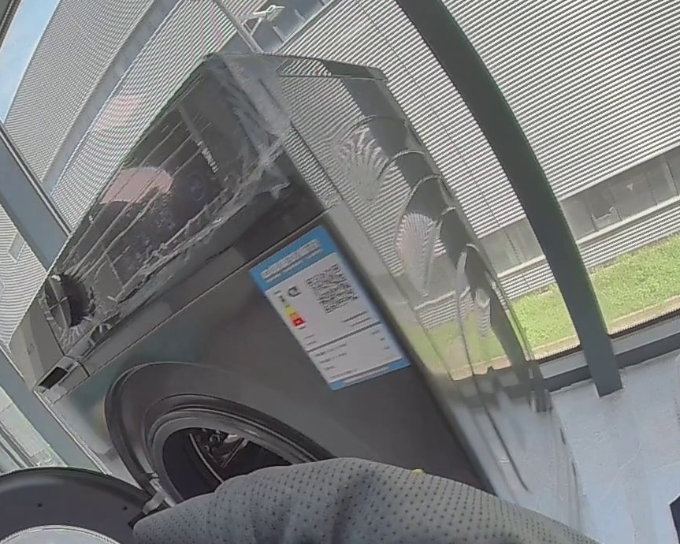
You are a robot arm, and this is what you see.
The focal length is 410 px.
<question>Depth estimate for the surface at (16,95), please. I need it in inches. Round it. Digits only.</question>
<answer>51</answer>
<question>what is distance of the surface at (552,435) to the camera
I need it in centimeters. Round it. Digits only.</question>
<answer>55</answer>
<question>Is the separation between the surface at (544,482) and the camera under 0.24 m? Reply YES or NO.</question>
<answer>NO.</answer>
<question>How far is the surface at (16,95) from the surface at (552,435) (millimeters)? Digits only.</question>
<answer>2004</answer>
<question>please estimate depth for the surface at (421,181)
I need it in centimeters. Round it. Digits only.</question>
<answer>46</answer>
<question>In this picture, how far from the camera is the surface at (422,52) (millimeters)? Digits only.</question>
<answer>845</answer>
